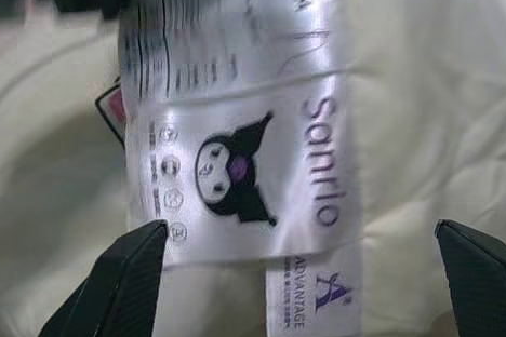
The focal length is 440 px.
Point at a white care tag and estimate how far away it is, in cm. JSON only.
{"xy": [314, 290], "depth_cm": 15.3}
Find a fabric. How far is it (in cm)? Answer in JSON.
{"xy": [474, 25], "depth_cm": 15.9}
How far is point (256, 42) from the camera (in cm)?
15.8
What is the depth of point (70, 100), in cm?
27.6
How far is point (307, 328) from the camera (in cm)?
15.6
